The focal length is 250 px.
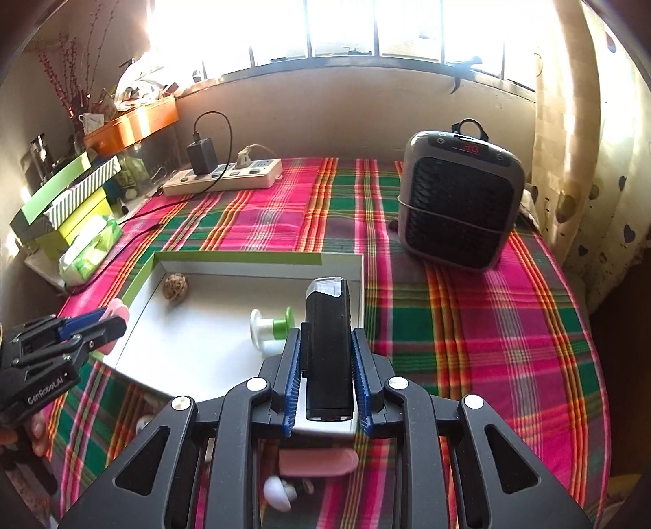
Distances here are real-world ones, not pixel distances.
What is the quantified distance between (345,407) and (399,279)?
0.171 meters

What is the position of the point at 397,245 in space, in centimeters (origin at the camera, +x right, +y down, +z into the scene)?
(8.3, -3.1, 27.3)

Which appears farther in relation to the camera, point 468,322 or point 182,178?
point 182,178

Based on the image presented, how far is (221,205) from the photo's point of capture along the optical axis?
36.7 cm

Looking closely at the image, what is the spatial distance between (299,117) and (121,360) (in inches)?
21.77

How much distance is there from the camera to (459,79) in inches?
13.08

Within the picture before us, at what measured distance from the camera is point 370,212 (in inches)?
12.88

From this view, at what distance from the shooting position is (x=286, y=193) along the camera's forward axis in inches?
14.92

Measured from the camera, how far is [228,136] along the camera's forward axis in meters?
0.529

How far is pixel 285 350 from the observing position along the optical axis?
0.100 meters

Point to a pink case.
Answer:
(317, 464)

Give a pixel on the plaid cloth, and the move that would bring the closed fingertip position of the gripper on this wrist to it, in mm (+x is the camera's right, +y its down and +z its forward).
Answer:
[488, 334], offset (149, 19, 59)

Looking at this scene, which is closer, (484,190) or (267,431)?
(267,431)

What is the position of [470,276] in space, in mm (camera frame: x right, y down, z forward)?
(158, 4, 235)

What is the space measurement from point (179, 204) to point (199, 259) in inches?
9.46

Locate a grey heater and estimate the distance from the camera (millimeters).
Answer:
(460, 204), 189 millimeters

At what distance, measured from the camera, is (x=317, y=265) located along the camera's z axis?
0.231 m

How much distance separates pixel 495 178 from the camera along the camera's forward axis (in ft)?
0.518

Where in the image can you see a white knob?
(277, 493)

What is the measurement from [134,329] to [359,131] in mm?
539

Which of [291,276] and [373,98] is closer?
[291,276]
